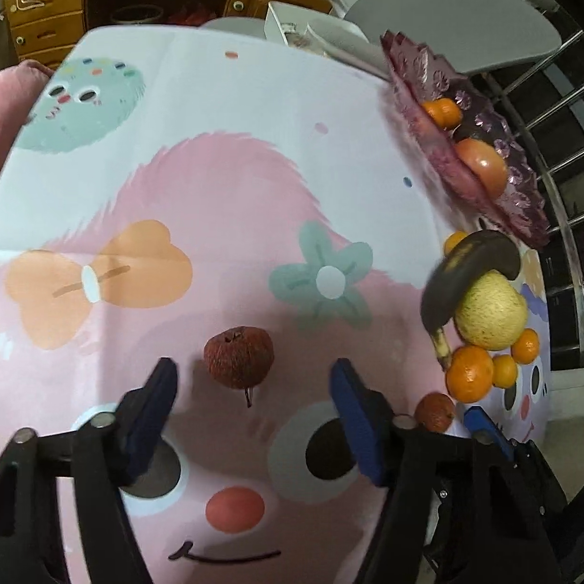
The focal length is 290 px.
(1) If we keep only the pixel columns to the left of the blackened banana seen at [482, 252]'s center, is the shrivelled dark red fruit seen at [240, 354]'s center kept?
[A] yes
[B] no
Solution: [A] yes
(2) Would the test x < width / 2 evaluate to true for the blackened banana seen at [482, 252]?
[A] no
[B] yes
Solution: [A] no
